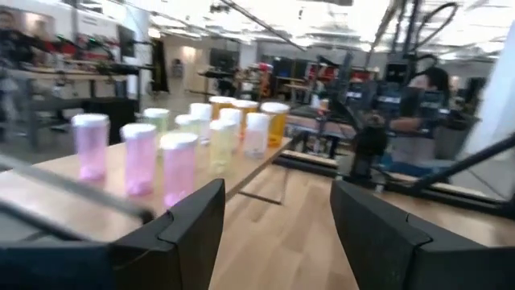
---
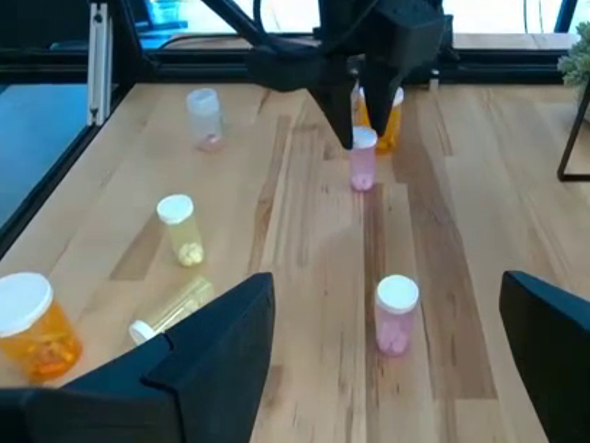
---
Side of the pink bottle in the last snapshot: right.
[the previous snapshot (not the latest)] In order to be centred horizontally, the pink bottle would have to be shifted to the right.
